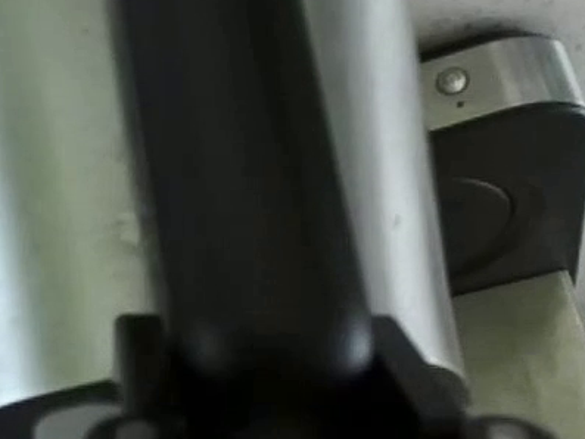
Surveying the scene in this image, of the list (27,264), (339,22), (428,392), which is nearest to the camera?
(428,392)

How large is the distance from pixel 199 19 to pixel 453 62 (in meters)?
0.22

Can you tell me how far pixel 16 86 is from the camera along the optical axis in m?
0.19

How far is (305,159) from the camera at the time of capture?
16.1cm

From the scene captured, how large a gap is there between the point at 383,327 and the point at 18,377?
0.06 m

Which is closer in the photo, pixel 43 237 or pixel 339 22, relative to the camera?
pixel 43 237

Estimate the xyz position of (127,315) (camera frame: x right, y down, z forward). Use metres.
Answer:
(-0.025, 0.015, 0.161)

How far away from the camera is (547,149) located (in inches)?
15.56

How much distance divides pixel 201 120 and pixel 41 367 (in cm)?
5.1

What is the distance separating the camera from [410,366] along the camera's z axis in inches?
6.01

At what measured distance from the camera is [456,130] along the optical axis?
0.37 metres

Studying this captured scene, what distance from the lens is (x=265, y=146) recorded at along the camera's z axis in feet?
0.52

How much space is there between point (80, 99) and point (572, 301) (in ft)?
1.20

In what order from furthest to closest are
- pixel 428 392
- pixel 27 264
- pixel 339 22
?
pixel 339 22, pixel 27 264, pixel 428 392

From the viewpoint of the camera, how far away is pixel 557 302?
0.51 metres

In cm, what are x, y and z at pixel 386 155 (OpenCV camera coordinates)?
(1.6, -1.2, 20.5)

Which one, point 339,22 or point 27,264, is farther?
point 339,22

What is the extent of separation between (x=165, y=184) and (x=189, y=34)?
23 mm

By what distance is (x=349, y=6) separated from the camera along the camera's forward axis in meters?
0.21

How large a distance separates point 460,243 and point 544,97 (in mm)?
101

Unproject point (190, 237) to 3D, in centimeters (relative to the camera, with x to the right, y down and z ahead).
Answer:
(-1.4, 0.3, 15.4)

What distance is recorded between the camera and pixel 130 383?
14.2cm
